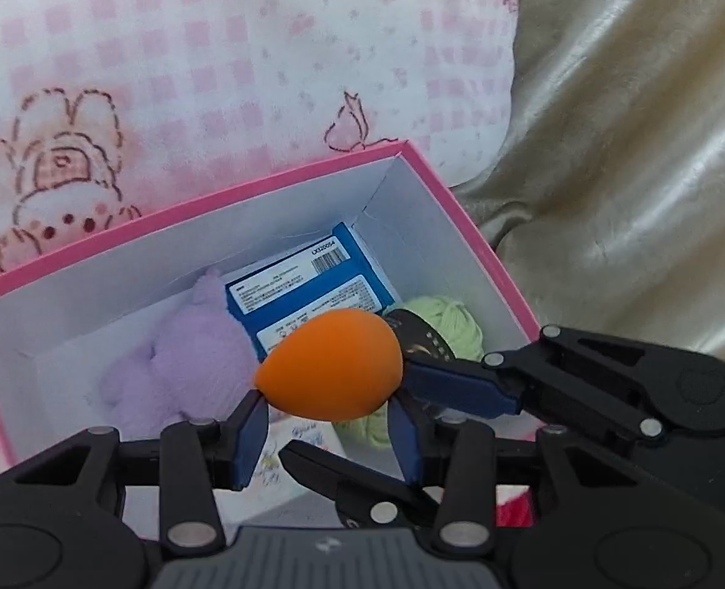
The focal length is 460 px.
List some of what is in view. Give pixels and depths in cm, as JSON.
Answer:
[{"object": "orange sponge", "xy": [330, 365], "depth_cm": 14.4}, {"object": "blue packet", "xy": [306, 297], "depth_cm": 32.5}]

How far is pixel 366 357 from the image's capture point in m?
0.147

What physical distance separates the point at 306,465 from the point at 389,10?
12.10 inches

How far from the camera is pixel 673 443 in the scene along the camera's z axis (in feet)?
0.369

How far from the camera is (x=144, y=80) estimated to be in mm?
226

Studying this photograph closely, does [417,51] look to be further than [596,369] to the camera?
Yes

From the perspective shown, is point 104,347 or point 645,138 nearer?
point 104,347

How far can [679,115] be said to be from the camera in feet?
1.441

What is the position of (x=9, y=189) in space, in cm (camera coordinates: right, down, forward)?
(-19.3, -5.8, 19.7)

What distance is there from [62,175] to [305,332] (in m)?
0.180

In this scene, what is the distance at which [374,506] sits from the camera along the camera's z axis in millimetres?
121

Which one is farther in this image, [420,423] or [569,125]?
[569,125]

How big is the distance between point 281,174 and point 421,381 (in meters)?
0.149

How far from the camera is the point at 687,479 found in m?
0.101

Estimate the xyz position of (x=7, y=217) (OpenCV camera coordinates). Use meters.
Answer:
(-0.196, -0.043, 0.200)

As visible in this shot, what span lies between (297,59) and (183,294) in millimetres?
179

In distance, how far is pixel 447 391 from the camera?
161 mm

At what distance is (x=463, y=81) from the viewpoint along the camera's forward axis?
373mm
